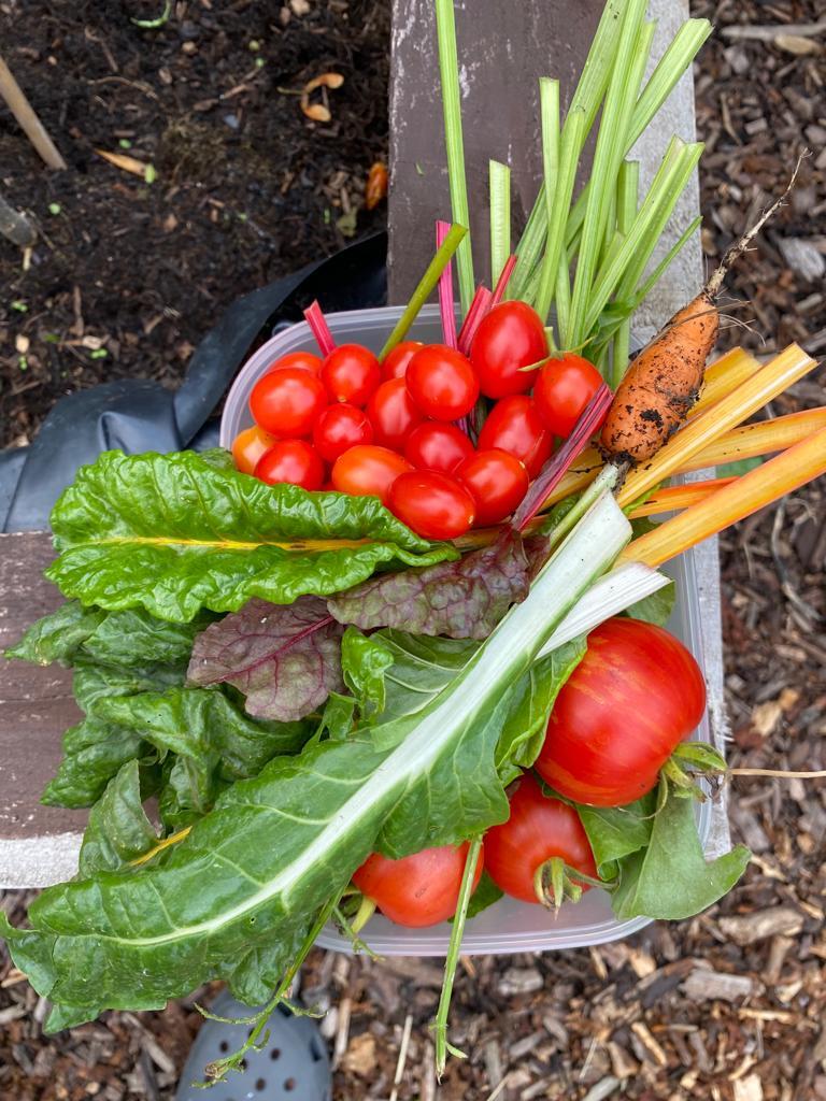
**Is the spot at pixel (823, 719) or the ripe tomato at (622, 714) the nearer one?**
ripe tomato at (622, 714)

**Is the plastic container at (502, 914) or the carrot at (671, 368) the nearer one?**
carrot

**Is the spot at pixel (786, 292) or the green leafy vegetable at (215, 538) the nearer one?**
green leafy vegetable at (215, 538)

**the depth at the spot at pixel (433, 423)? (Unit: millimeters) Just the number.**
488

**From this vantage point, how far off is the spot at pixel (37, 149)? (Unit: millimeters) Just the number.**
693

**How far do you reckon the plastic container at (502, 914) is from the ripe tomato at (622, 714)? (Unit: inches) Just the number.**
5.8

